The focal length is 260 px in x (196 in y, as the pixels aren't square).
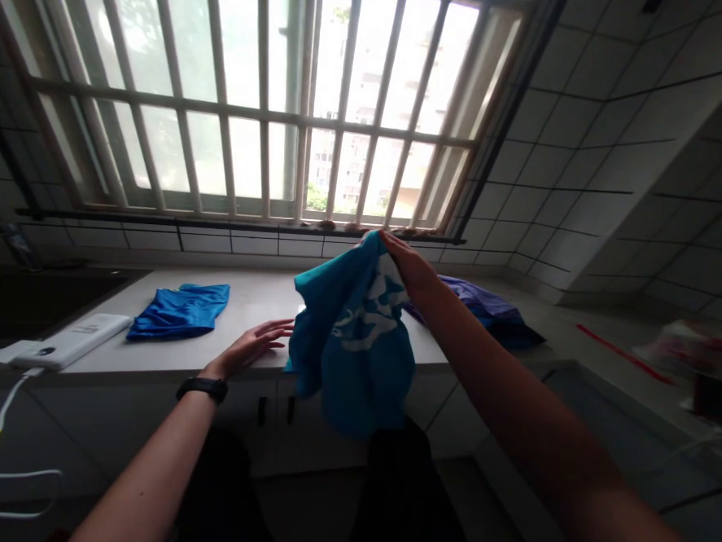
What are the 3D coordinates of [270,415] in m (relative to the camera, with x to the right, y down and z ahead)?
(-0.195, 0.410, 0.519)

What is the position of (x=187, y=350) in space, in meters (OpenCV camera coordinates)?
(-0.352, 0.212, 0.483)

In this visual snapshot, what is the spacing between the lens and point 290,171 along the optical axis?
847mm

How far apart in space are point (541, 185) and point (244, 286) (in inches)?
40.74

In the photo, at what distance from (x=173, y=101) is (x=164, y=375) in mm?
818

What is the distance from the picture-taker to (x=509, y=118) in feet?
2.499

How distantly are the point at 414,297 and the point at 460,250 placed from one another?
30.77 inches

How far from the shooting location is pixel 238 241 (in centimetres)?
80.7

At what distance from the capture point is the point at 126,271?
2.271 ft

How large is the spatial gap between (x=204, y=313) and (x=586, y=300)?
1142mm

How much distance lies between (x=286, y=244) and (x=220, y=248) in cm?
21.1

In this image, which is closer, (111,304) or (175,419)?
(175,419)

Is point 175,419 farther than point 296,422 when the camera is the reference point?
No

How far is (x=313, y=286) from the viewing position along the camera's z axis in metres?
0.261

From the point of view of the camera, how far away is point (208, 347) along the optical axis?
504 millimetres

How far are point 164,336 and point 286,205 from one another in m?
0.576

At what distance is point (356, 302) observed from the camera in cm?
28.7

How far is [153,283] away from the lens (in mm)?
631

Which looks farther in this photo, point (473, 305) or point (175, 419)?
point (473, 305)

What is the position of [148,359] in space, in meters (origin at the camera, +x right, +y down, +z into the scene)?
(-0.401, 0.220, 0.442)

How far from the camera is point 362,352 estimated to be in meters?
0.342
